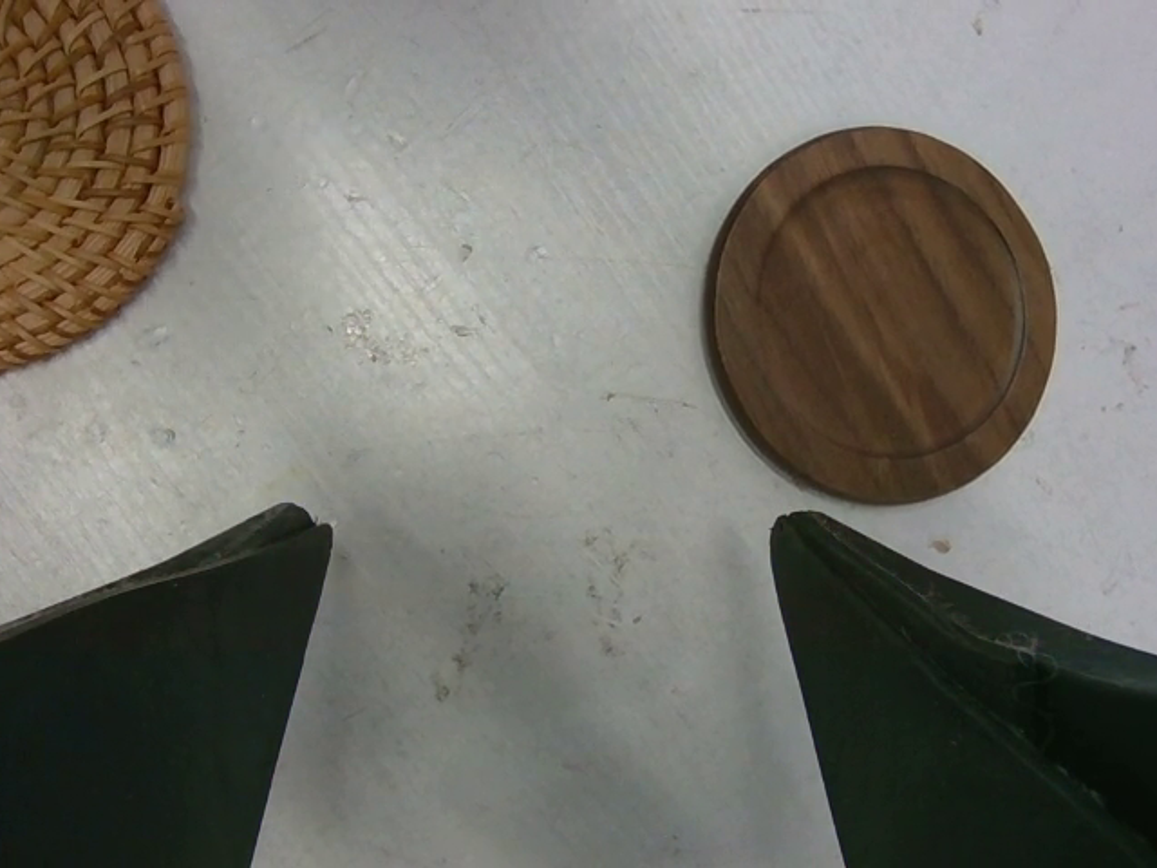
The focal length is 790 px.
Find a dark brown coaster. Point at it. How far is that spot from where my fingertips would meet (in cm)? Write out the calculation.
Where the fingertips would meet: pixel (544, 529), depth ≈ 14.9 cm
Dark brown coaster: pixel (883, 293), depth ≈ 18.5 cm
Forward = object depth − fingertip depth = 18.5 − 14.9 = 3.6 cm
Right of the fingertips ≈ 7.9 cm
Down from the fingertips ≈ -5.1 cm
Total distance = √(forward² + right² + down²) = √(3.6² + 7.9² + (-5.1)²) = 10.1 cm
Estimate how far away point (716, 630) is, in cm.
18.1
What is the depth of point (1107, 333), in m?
0.201
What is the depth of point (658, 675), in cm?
17.9
